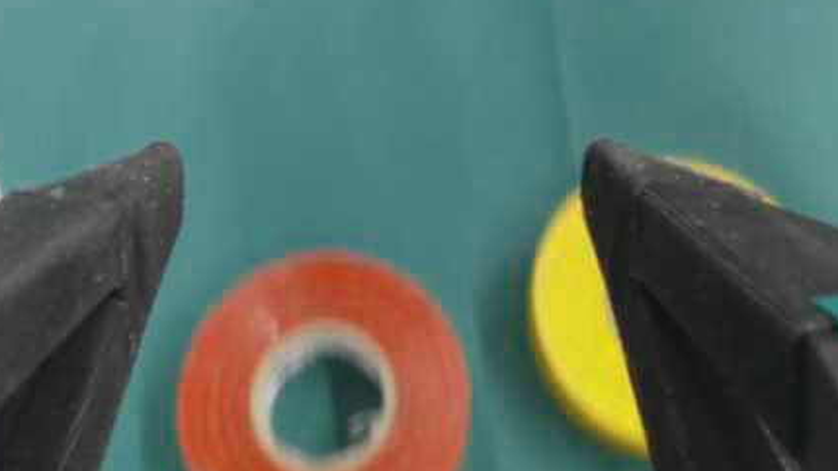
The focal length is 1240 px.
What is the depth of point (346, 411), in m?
0.329
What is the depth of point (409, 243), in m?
0.349
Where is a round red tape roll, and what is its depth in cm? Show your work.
Location: (311, 303)
Endpoints: (178, 399), (469, 399)
Apparent size = 469 − 178 = 291 px
Actual size ≈ 7.3 cm
Depth = focal length × actual size / apparent size = 1240 × 7.3 / 291 = 31.1 cm
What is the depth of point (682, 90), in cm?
36.5
